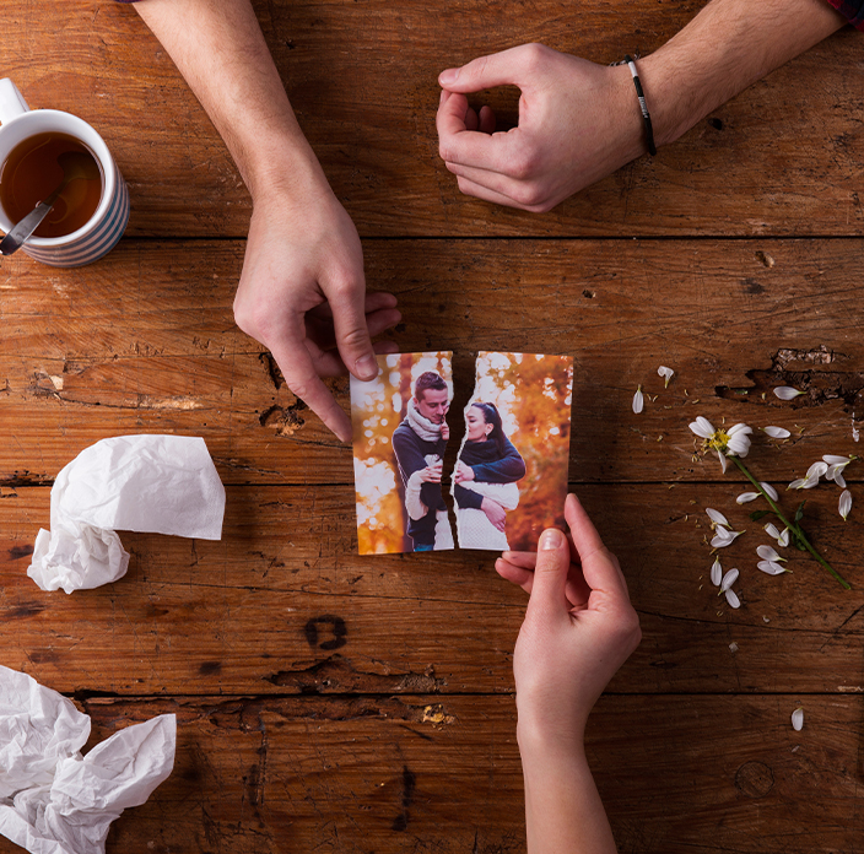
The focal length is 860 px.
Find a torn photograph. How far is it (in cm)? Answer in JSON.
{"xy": [403, 453], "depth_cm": 58.7}
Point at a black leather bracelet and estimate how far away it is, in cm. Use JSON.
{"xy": [642, 106], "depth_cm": 56.7}
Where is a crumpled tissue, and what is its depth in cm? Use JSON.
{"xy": [125, 503], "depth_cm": 56.9}
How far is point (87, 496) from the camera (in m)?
0.57
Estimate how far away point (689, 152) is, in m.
0.61
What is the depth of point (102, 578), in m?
0.58
